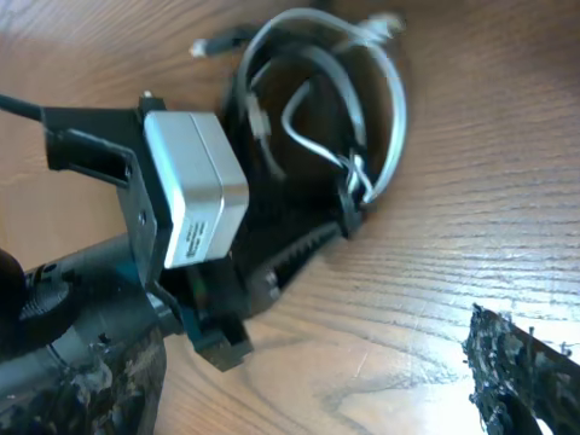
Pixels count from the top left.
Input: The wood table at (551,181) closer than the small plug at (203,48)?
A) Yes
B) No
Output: A
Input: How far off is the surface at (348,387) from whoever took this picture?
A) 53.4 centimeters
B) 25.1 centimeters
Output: B
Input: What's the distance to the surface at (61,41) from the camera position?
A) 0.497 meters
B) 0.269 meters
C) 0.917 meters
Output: A
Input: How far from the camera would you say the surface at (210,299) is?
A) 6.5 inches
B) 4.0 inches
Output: A
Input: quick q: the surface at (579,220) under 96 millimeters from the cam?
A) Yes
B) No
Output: B
